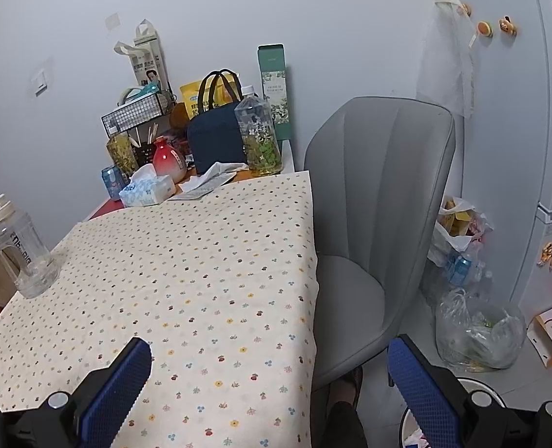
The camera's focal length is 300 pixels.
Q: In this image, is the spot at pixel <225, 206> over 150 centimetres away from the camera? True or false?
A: False.
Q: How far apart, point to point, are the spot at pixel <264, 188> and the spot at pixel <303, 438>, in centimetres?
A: Around 52.8 centimetres.
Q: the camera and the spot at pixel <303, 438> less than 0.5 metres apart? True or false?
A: True.
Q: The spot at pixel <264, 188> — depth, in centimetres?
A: Around 67.1 centimetres.
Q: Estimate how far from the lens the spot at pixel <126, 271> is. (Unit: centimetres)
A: Around 49.0 centimetres.
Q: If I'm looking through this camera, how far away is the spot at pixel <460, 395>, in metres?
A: Around 0.065 metres.
